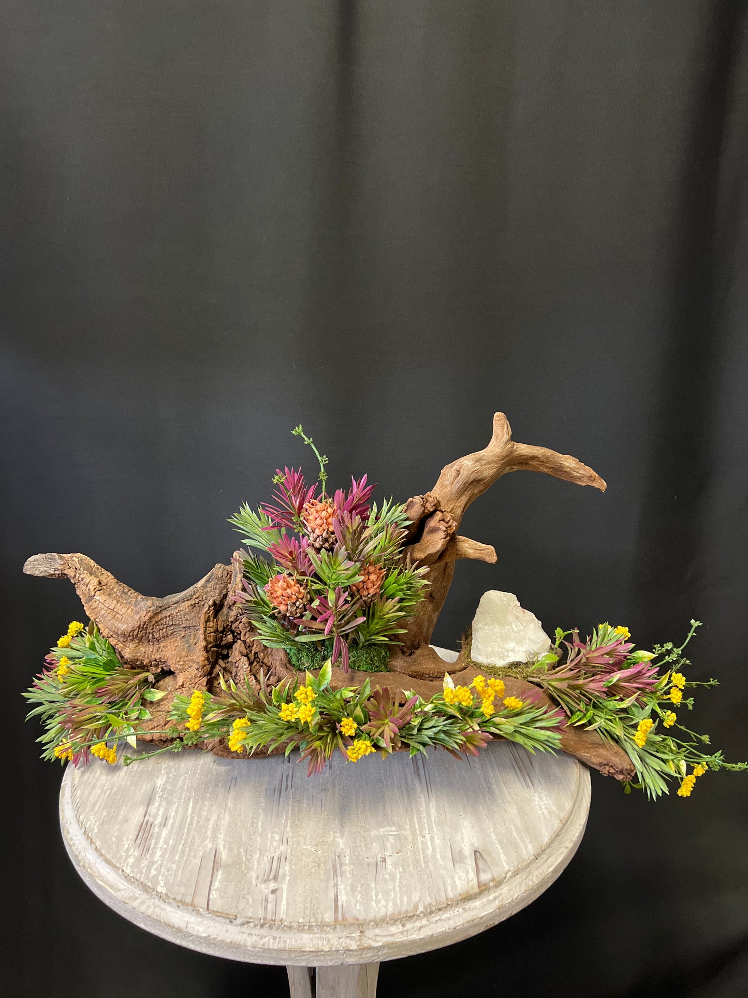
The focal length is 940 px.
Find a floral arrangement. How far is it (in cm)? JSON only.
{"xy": [327, 569], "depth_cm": 95.3}
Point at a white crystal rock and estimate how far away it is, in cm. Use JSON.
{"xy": [506, 631], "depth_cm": 105.9}
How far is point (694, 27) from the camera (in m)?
1.299
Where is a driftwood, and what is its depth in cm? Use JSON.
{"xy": [233, 647], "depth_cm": 102.5}
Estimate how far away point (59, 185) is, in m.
1.342
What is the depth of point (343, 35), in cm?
132.5
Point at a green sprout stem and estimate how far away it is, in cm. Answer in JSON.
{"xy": [318, 455], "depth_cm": 98.4}
